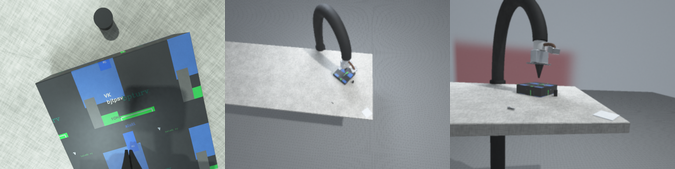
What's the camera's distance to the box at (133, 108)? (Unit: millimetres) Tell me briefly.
Close to 147 mm.
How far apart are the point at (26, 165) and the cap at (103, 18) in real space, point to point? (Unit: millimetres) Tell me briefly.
Somewhere around 195 mm.
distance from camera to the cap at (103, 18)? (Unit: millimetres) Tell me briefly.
I'd say 141 mm.
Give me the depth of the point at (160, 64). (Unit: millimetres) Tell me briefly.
The point at (160, 64) sits about 138 mm away.
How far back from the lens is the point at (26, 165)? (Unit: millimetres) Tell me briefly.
The point at (26, 165) sits about 208 mm away.
